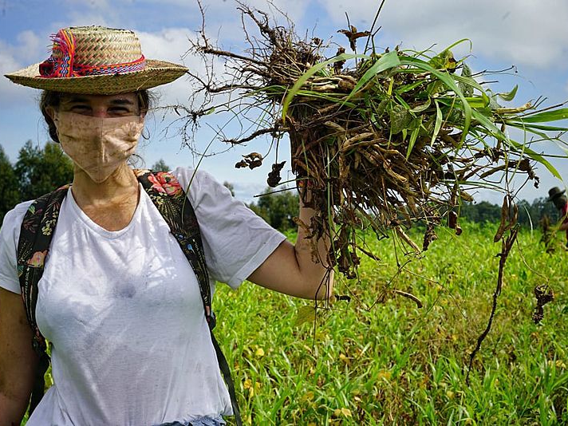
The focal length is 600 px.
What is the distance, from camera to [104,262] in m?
1.64

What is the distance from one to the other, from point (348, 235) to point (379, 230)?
0.07 metres

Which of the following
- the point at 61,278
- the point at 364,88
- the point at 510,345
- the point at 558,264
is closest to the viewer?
the point at 364,88

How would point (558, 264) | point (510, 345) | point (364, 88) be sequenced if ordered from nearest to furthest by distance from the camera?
1. point (364, 88)
2. point (510, 345)
3. point (558, 264)

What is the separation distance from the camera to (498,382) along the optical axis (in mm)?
3407

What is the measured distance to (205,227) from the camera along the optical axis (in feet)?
5.58

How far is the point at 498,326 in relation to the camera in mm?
4197

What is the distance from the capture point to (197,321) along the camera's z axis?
1.66 meters

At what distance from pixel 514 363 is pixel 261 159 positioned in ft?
10.0

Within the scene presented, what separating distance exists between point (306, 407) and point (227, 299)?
1.62 m

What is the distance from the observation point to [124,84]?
1715mm

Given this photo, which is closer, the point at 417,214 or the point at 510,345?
the point at 417,214

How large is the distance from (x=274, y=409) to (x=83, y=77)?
186 cm

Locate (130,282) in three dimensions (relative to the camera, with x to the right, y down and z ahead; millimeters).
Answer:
(-412, 187, 1596)

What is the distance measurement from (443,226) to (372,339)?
8.73 feet

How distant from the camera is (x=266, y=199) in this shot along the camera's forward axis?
1569 cm

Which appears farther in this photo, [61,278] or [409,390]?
[409,390]

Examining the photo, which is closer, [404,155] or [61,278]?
[404,155]

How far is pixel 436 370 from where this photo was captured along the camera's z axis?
11.1ft

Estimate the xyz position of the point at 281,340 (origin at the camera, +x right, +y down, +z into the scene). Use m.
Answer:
(-0.02, 0.81, 3.80)

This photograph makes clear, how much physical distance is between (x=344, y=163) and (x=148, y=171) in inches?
30.9

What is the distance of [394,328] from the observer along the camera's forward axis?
409cm

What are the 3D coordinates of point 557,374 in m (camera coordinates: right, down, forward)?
(1.63, 0.96, 3.56)
